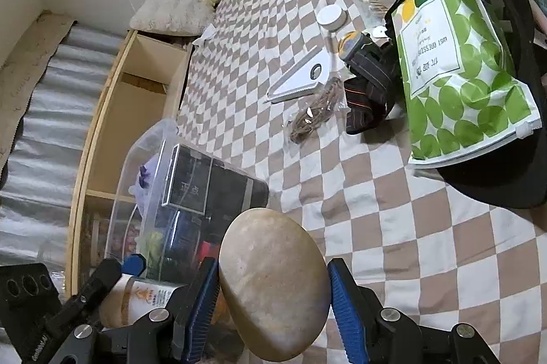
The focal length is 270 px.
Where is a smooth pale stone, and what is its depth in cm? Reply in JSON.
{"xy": [272, 268], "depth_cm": 10.3}
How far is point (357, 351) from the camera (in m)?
0.07
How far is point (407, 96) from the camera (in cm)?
19.9
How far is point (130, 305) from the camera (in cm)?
15.4
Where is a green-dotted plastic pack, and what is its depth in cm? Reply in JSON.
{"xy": [466, 103], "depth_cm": 13.3}
